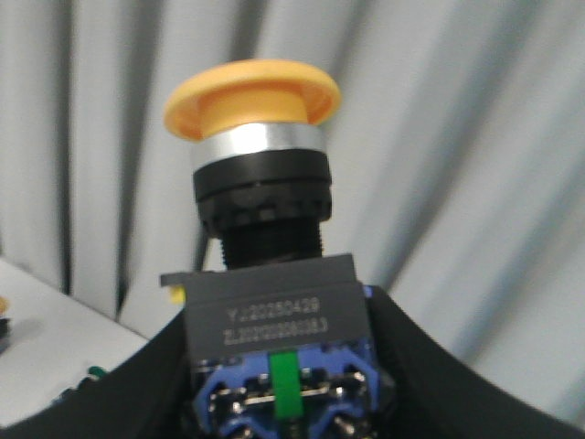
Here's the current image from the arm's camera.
Estimate the camera's range to the point at column 456, row 377.
a) 73 mm
b) 143 mm
a
what depth is the point at column 264, row 132 at
a) 94 mm
b) 46 mm
a
If you measured straight from the point at column 423, row 126 to the point at column 426, row 402 with a ruler, what would you get?
a) 755 mm
b) 165 mm
c) 353 mm
c
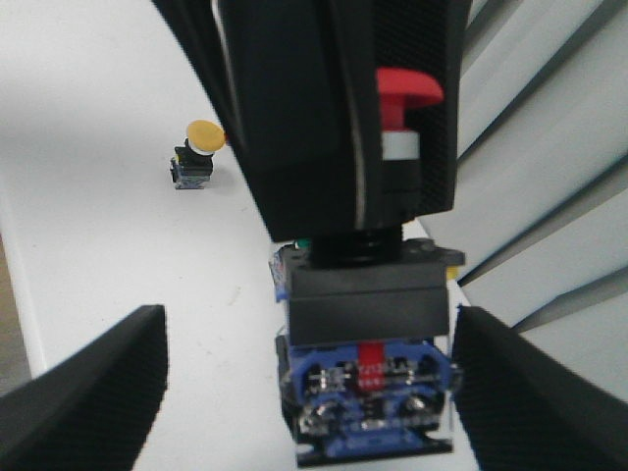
Estimate the camera's range to the point at column 391, row 287.
a) 111 mm
b) 37 mm
c) 21 mm
d) 64 mm
a
what depth is the point at column 358, row 252 at
a) 188 mm
b) 114 mm
b
If you measured straight from the point at column 514, row 75 to the point at column 261, row 379 with a ruler, what would you get?
a) 407 mm
b) 662 mm
a
